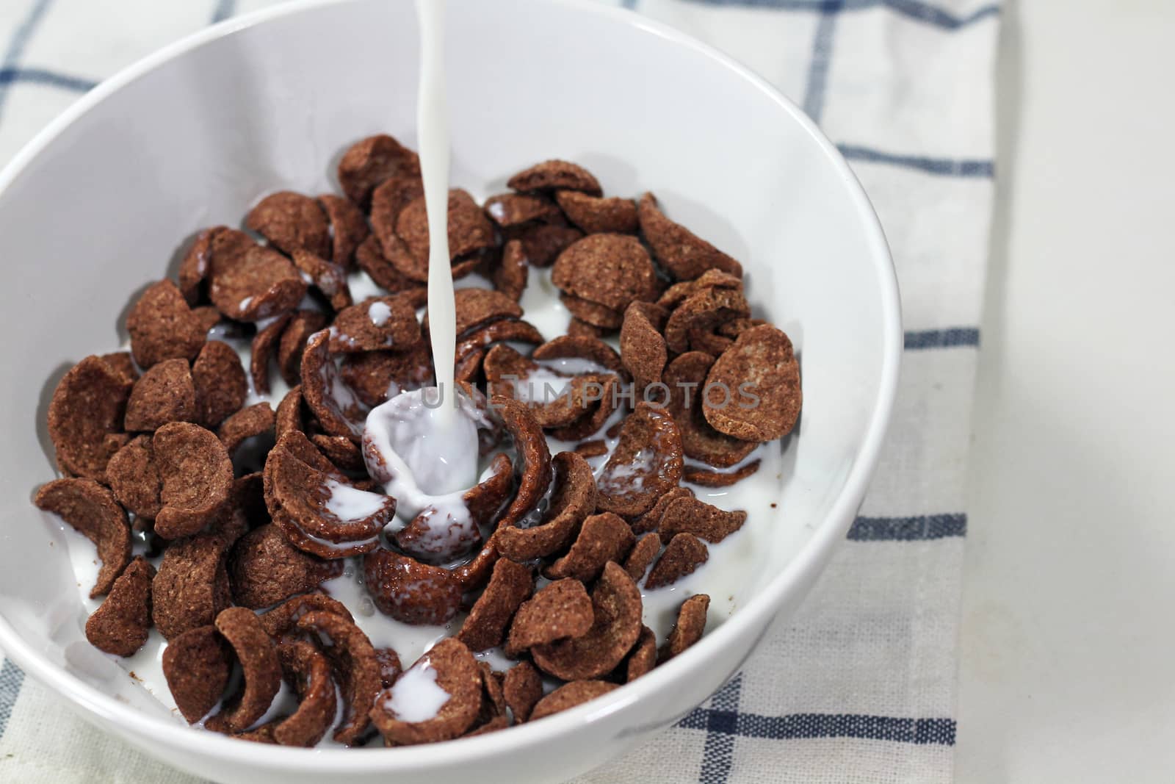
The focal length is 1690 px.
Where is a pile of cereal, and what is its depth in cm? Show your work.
Location: (335, 482)
Endpoints: (94, 541), (787, 353)
Size in pixels = sqrt((787 - 94)^2 + (541 - 353)^2) = 718 px
Real size ≈ 12.2 cm
Distance = focal length * real size / size in pixels = 1690 * 12.2 / 718 = 28.7 cm
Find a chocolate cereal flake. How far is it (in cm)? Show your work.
Location: (92, 522)
Endpoints: (62, 480), (123, 569)
Size in pixels = sqrt((123 - 62)^2 + (569 - 480)^2) = 108 px
Real size ≈ 1.8 cm
Distance = focal length * real size / size in pixels = 1690 * 1.8 / 108 = 28.2 cm
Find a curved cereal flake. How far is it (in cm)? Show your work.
Location: (346, 668)
Endpoints: (332, 613), (362, 735)
Size in pixels = sqrt((362 - 332)^2 + (735 - 613)^2) = 126 px
Real size ≈ 1.9 cm
Distance = focal length * real size / size in pixels = 1690 * 1.9 / 126 = 25.5 cm
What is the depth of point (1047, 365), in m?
0.335
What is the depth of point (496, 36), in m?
0.324
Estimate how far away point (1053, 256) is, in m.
0.351
